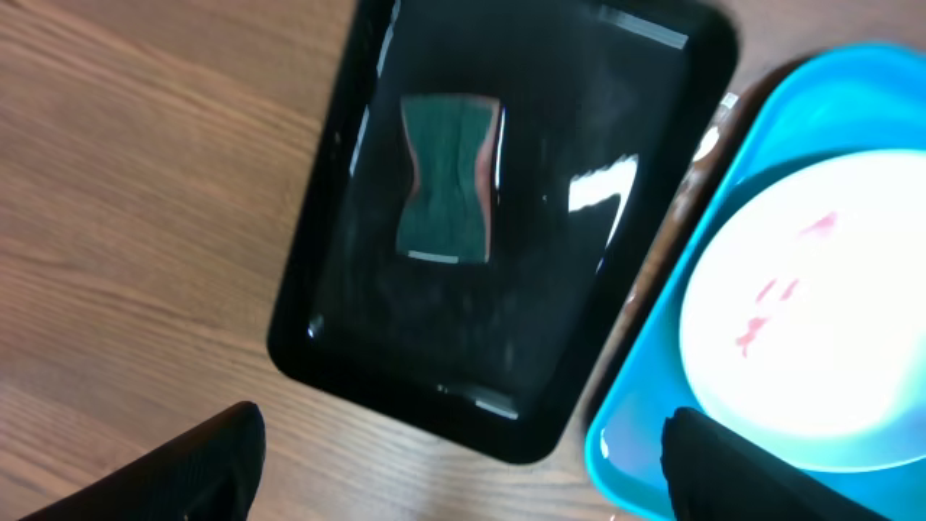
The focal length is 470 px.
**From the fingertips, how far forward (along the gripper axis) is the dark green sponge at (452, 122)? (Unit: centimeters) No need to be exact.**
19 cm

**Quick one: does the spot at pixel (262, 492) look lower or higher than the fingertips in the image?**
Lower

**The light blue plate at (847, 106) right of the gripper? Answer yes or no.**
Yes

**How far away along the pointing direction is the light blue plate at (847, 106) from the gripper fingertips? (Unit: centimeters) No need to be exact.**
20 cm

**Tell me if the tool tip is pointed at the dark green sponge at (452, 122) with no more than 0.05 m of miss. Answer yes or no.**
Yes

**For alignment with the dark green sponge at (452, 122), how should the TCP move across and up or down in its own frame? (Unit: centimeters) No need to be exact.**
1 cm to the left / 3 cm up

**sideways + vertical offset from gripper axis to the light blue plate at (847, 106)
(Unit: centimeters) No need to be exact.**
21 cm to the right / 4 cm up

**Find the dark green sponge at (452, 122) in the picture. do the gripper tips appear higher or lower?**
Lower

